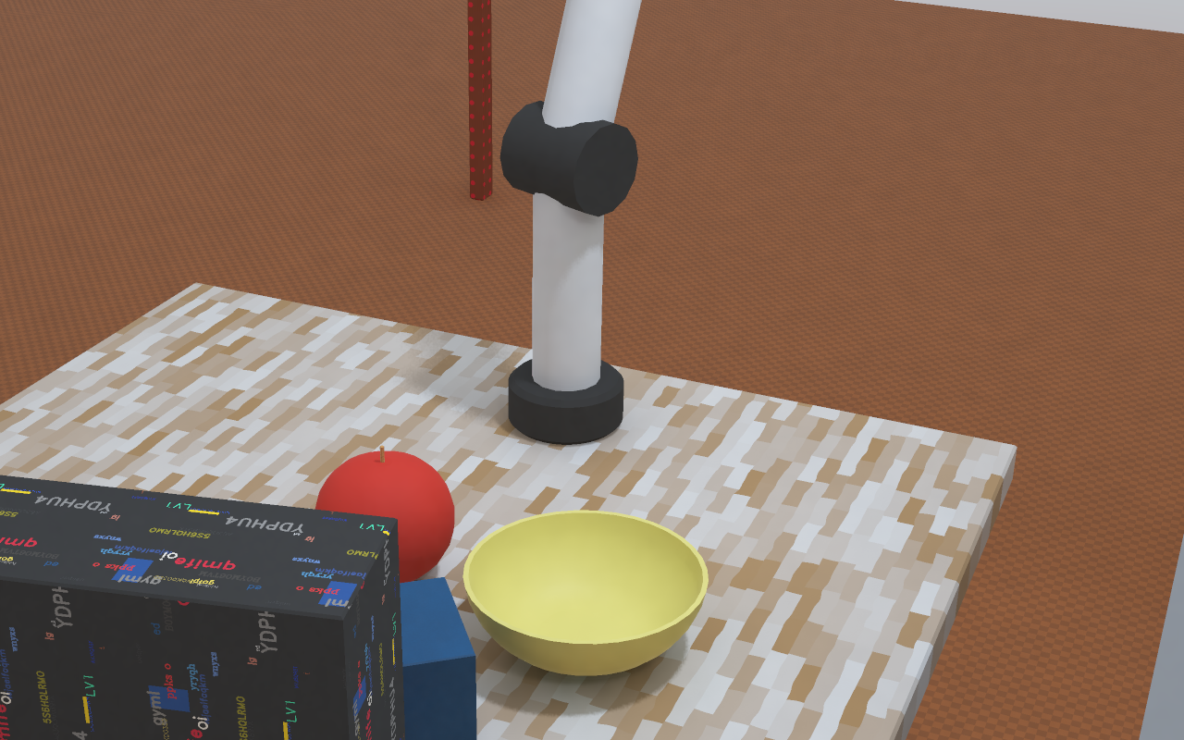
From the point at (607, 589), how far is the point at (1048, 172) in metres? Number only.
2.99
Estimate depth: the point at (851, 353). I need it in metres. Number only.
2.96
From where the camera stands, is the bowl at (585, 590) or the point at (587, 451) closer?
bowl at (585, 590)
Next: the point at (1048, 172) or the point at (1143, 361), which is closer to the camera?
point at (1143, 361)
